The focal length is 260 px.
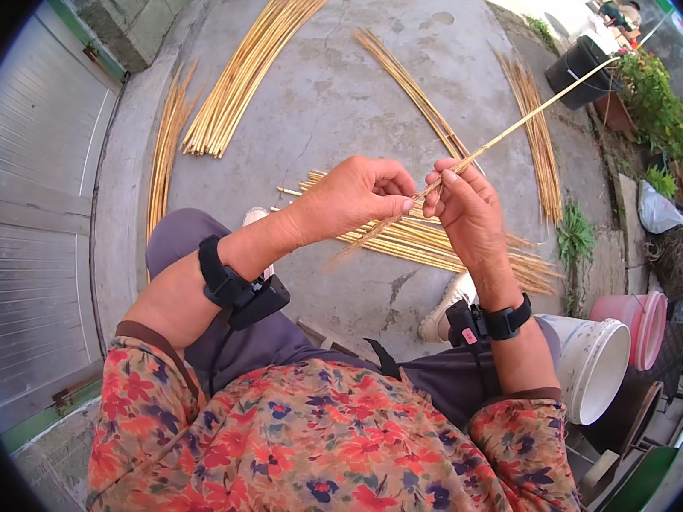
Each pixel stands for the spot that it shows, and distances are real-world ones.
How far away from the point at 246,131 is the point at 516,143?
0.933 metres

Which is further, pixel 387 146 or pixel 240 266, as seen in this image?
pixel 387 146

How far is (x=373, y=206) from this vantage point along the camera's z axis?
0.225 meters

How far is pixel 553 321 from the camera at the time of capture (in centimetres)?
60.3

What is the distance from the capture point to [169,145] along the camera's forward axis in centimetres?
64.0

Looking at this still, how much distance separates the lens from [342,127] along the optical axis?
2.313 feet

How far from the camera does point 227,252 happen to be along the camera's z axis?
0.691 ft

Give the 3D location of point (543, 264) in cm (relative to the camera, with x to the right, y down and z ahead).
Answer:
(73.0, 3.4, 74.7)

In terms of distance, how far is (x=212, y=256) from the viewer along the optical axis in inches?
8.40

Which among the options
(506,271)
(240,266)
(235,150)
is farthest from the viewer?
(235,150)

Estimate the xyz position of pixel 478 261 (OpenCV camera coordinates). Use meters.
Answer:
(0.145, 0.006, 0.252)

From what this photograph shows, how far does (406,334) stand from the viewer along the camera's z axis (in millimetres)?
702

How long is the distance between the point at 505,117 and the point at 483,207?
89.0 cm

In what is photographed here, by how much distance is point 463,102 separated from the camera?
2.467 feet

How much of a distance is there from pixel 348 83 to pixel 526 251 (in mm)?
816

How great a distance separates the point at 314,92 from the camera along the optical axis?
698mm

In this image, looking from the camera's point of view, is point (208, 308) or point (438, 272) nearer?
point (208, 308)

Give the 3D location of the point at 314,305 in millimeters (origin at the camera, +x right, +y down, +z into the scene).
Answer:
(-72, 132, 693)

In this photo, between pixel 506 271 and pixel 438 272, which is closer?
pixel 506 271

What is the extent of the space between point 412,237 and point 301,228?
55.1 centimetres

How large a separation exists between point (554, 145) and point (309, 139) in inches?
40.33

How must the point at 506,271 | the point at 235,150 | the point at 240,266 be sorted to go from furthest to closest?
1. the point at 235,150
2. the point at 506,271
3. the point at 240,266

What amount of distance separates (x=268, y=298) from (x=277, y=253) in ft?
0.191
